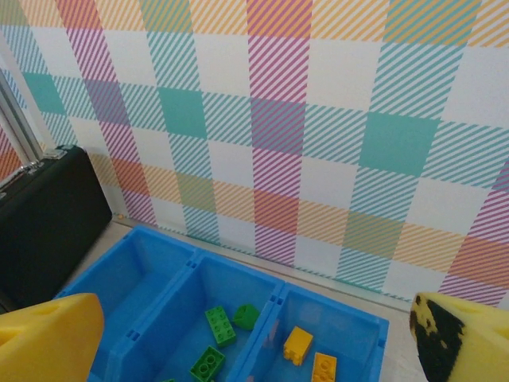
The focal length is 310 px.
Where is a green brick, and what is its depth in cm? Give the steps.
Position in the image: (223, 332)
Opposite edges: (213, 308), (228, 344)
Span in the image = √((228 − 213)² + (344 − 308)²) = 39 px
Physical span ≈ 6.6 cm
Distance from the camera = focal length × physical span ÷ span in the image = 310 × 6.6 ÷ 39 = 52.5 cm
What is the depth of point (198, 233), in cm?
73.2
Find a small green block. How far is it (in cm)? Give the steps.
Position in the image: (246, 314)
Opposite edges: (240, 327), (251, 305)
Span in the image = √((251 − 240)² + (327 − 305)²) = 25 px
Physical span ≈ 4.0 cm
Distance from the camera = focal length × physical span ÷ span in the image = 310 × 4.0 ÷ 25 = 49.6 cm
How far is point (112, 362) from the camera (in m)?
0.401
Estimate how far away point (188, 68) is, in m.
0.494
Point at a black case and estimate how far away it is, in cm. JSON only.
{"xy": [56, 212], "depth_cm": 57.8}
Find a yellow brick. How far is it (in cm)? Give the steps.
Position in the image: (297, 345)
Opposite edges: (290, 359), (304, 331)
Span in the image = √((304 − 290)² + (359 − 331)²) = 31 px
Physical span ≈ 4.8 cm
Distance from the camera = focal length × physical span ÷ span in the image = 310 × 4.8 ÷ 31 = 48.0 cm
